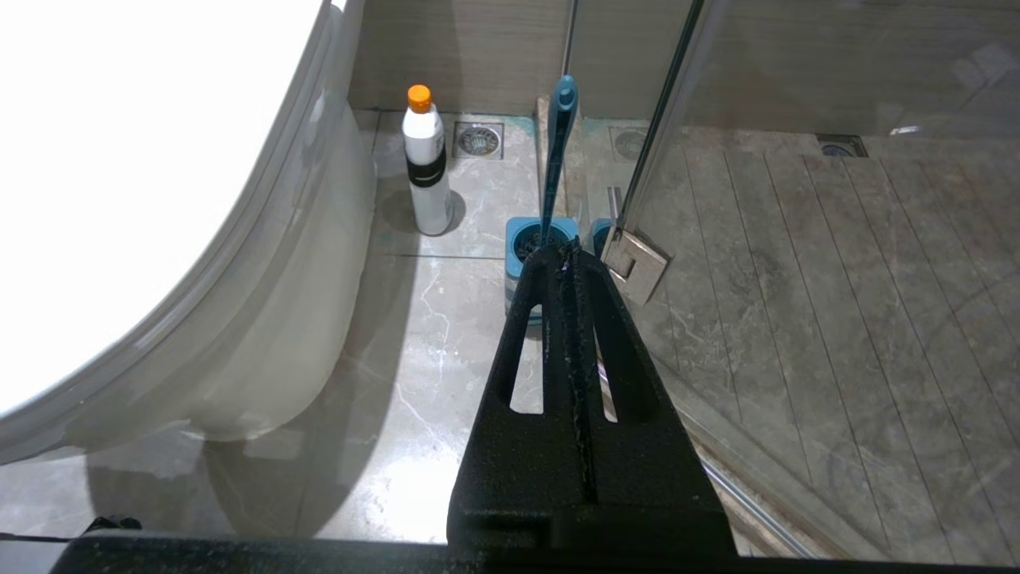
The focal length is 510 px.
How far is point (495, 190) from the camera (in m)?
0.91
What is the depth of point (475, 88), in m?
0.94
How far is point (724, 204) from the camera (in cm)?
39.1
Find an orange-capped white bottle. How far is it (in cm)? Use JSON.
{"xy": [425, 163], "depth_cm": 71.3}
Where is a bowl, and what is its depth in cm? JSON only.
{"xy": [160, 200], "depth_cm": 38.9}
